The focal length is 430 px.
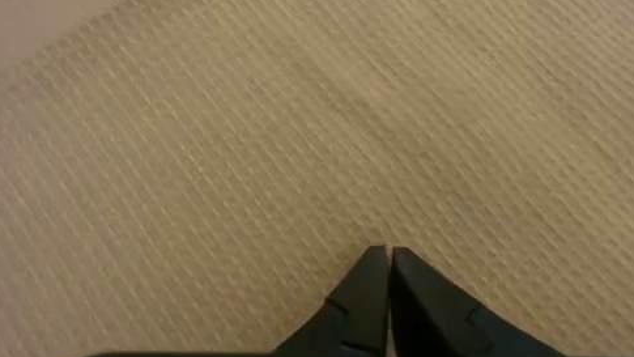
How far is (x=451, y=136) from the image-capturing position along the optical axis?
114mm

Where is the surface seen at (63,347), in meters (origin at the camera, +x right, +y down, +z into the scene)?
(-0.063, 0.042, 0.108)

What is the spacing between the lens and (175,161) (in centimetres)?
11.8

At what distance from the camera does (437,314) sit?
67 millimetres

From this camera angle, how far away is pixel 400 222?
109 mm

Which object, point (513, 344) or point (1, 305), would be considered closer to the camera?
point (513, 344)

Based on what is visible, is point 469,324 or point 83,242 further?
point 83,242

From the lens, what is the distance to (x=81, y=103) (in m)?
0.12

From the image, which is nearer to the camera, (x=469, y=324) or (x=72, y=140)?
(x=469, y=324)

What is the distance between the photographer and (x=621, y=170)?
0.355ft

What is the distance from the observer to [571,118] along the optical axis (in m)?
0.11

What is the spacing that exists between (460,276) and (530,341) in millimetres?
47

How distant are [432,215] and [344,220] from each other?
0.02 metres

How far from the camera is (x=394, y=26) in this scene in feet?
0.41

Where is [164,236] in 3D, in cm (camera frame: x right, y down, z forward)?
(-4.0, 1.5, 11.3)

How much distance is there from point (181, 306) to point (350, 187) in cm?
5.3

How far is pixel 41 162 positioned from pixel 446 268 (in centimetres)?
11.2

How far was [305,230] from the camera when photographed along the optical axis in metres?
0.11

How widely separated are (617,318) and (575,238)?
0.072 ft

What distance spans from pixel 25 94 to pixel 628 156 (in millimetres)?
170

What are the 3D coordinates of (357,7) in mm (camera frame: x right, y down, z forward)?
(12, -51, 127)
